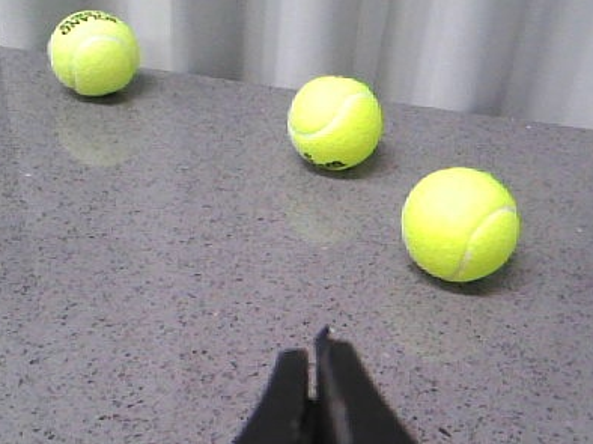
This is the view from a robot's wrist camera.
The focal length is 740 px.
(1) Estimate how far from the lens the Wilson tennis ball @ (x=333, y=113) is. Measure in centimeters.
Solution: 50.4
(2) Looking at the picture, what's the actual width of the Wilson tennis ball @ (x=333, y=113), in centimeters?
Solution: 6.6
